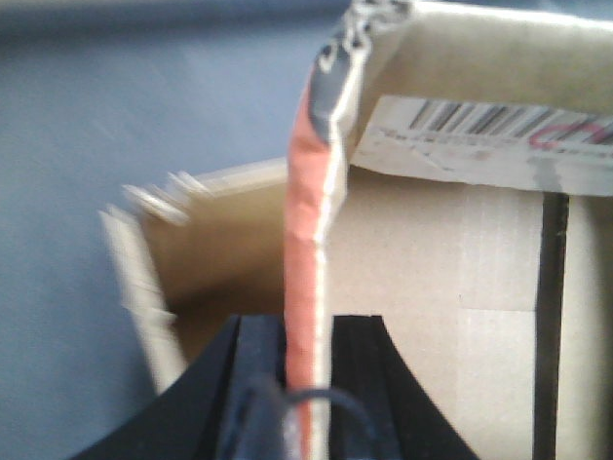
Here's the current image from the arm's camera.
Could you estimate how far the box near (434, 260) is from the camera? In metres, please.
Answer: 0.204 metres from the camera.
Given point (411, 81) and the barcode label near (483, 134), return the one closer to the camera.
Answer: Point (411, 81) is closer.
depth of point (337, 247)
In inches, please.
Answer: Somewhere near 7.8 inches.
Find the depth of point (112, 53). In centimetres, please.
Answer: Its depth is about 67.5 centimetres.
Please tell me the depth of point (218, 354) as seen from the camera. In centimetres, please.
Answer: 9.4 centimetres from the camera.
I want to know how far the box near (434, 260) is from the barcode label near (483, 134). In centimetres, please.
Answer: About 7.5 centimetres.
